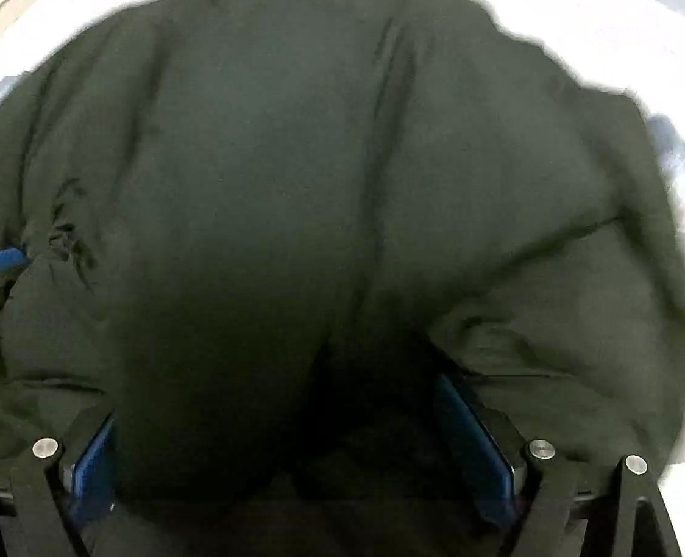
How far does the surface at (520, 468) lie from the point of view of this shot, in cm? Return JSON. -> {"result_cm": 7}
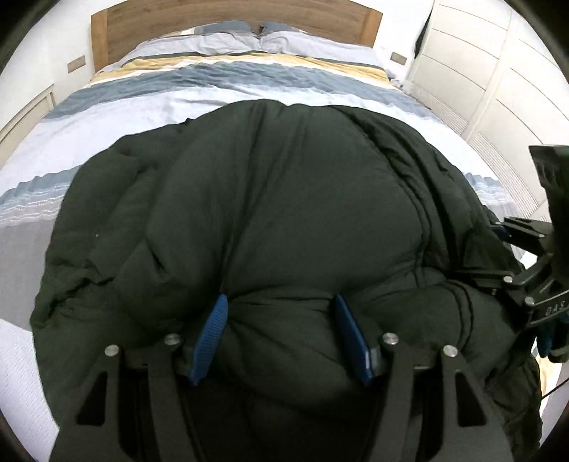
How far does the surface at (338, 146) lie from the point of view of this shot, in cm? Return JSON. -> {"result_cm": 13}
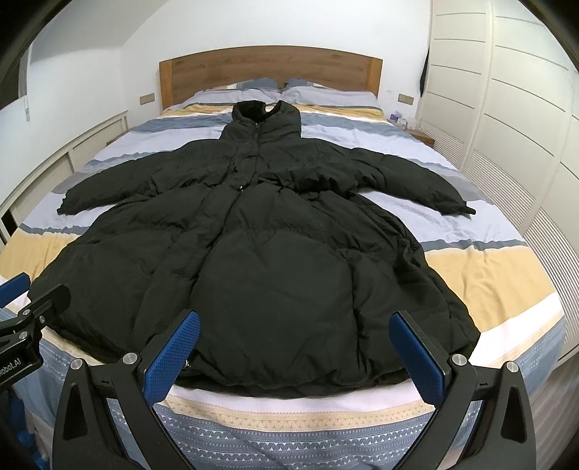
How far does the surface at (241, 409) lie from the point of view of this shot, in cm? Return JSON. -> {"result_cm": 17}
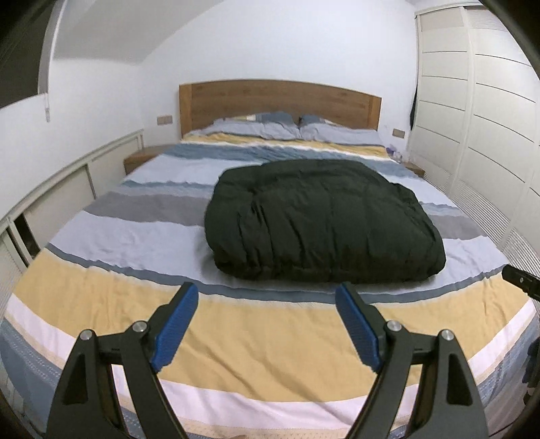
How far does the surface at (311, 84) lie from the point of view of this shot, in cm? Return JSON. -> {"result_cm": 147}
